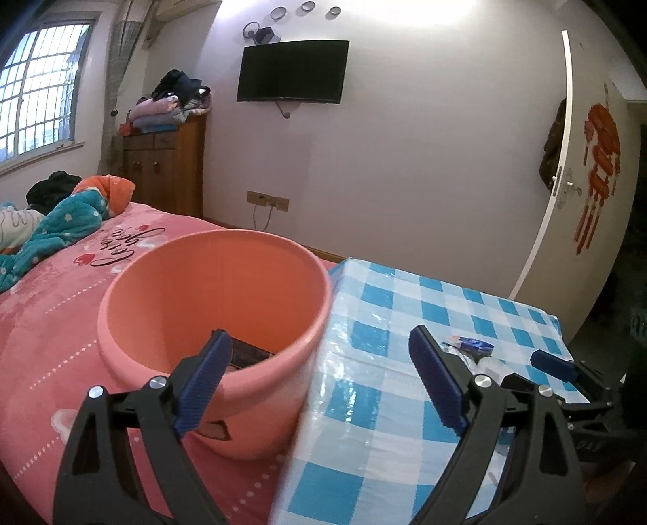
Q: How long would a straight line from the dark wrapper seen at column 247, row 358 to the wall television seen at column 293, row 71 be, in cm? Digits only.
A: 152.9
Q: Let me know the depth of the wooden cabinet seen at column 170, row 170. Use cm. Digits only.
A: 151.2
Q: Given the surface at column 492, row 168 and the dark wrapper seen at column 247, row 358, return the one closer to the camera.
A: dark wrapper seen at column 247, row 358
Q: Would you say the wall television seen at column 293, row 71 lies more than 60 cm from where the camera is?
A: Yes.
